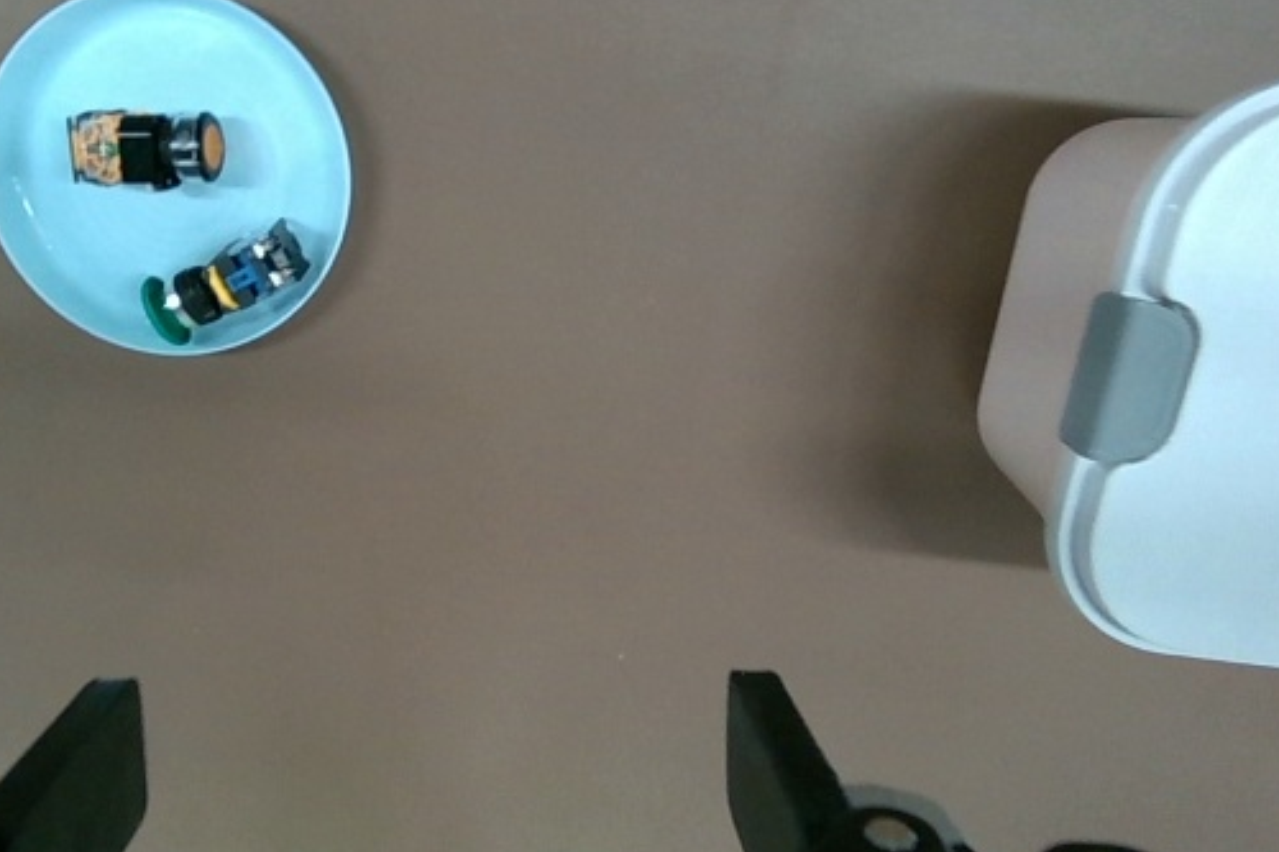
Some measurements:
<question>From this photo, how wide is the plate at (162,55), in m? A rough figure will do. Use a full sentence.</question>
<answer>Side to side, the width of the plate at (162,55) is about 0.19 meters.</answer>
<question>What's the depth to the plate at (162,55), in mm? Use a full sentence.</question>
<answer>Along the camera's viewing axis, the plate at (162,55) is 493 millimeters out.</answer>
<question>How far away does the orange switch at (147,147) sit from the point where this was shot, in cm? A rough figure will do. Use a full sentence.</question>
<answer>The distance from the camera to the orange switch at (147,147) is 47 centimeters.</answer>
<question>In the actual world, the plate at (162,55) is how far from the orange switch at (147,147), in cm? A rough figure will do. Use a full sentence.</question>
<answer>From the plate at (162,55) to the orange switch at (147,147) it is 5 centimeters.</answer>
